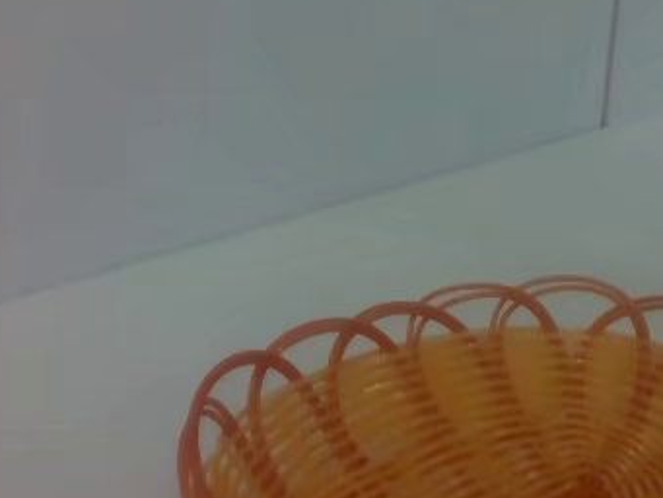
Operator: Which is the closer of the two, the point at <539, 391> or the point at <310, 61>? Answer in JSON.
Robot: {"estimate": "point at <539, 391>"}
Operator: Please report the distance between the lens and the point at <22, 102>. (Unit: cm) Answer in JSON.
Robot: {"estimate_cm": 42.9}
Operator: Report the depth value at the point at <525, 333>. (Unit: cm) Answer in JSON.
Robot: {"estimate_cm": 35.4}
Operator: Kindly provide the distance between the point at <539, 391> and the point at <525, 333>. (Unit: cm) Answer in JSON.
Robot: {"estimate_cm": 1.8}
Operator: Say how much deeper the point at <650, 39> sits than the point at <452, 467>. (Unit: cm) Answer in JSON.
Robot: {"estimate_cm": 34.5}
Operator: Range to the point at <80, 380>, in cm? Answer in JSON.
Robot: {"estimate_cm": 39.9}
